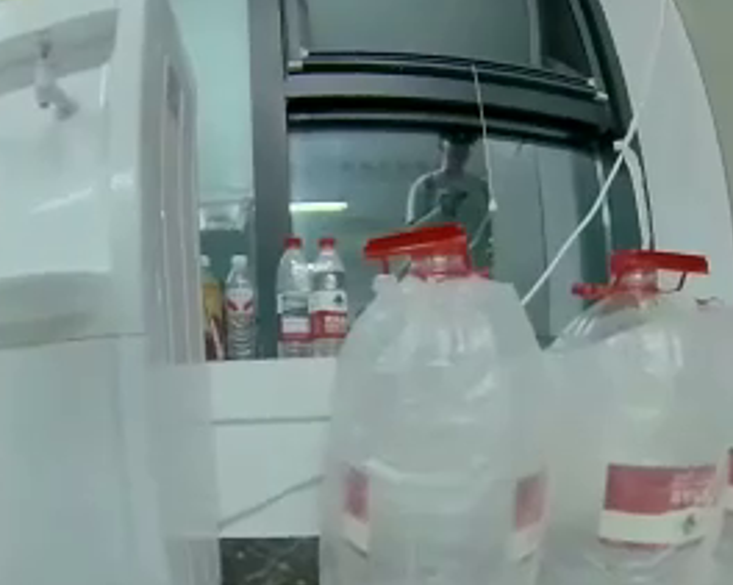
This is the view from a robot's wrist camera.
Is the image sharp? No, it's soft and slightly blurry.
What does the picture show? Two large clear plastic bottles with red caps and handles stand in front of a windowsill holding smaller bottles, with a white appliance with a tap on the left.
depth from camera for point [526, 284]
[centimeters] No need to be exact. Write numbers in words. one hundred twenty centimetres
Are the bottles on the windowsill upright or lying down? They are standing upright.
